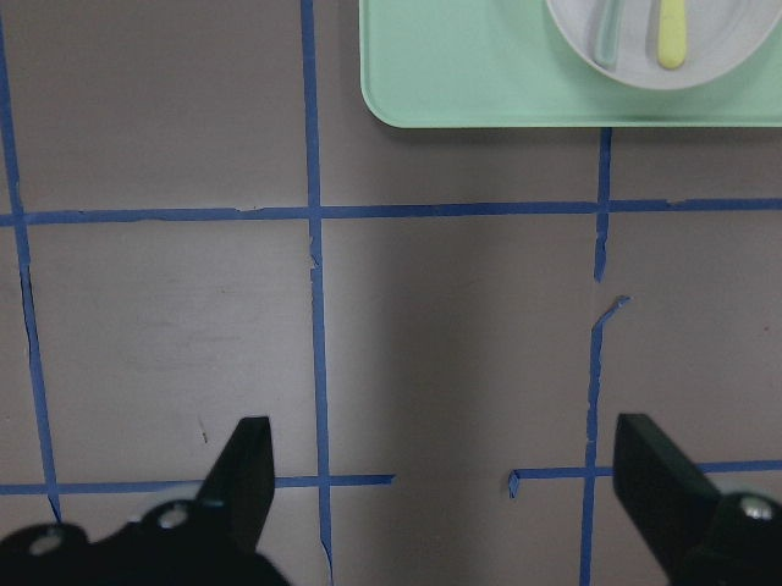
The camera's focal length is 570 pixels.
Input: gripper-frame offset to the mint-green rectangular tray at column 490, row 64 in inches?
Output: Approximately 2.0 inches right, 6.0 inches up and 12.9 inches forward.
